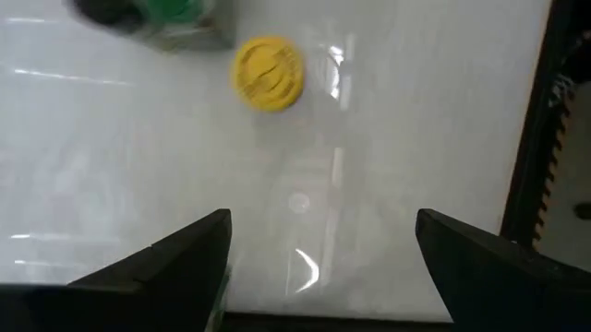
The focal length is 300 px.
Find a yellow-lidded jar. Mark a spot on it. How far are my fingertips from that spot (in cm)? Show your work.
Where the fingertips would meet: at (325, 221), depth ≈ 11.0 cm
Yellow-lidded jar: at (269, 72), depth ≈ 18.4 cm
Ahead = object depth - fingertip depth = 18.4 - 11.0 = 7.4 cm
Right of the fingertips ≈ -2.8 cm
Down from the fingertips ≈ -7.9 cm
Total distance = sqrt(ahead^2 + right^2 + down^2) = sqrt(7.4^2 + (-2.8)^2 + (-7.9)^2) = 11.2 cm
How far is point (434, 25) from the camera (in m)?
0.282
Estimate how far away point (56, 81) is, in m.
0.292
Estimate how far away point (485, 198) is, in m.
0.320
